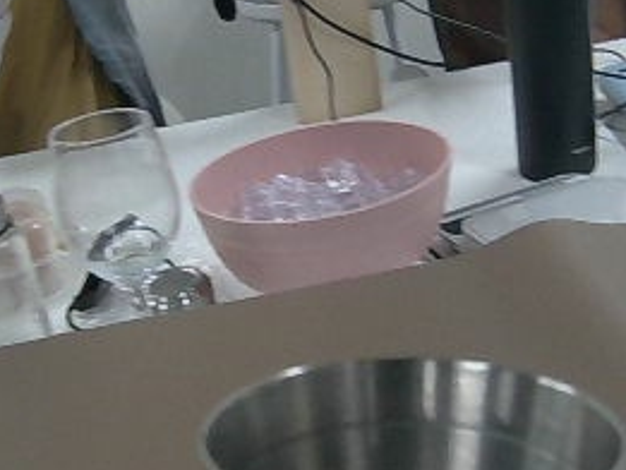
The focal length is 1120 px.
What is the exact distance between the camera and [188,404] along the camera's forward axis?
54.0 centimetres

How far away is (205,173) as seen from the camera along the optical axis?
0.854m

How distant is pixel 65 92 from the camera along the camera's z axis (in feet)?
4.643

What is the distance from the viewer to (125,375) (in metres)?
0.574

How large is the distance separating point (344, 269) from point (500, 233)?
12.9cm

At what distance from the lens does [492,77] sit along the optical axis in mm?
1263

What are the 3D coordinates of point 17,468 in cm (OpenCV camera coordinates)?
(-13.5, 10.7, 51.3)

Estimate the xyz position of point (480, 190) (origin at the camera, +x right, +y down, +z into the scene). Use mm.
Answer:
(146, -39, 972)

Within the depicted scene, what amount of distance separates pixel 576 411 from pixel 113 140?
20.18 inches

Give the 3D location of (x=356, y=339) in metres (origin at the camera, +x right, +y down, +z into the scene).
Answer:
(0.022, 0.053, 0.568)

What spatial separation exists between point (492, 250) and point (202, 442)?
0.474 m

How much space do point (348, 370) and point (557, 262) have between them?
1.438 feet

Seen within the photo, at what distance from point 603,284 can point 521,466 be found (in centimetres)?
41.9

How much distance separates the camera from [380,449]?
0.183 meters

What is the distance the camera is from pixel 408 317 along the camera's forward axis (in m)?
0.580

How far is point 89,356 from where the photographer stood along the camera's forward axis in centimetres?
59.9

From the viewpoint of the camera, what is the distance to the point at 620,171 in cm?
96.5

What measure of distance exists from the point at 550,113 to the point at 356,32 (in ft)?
1.012
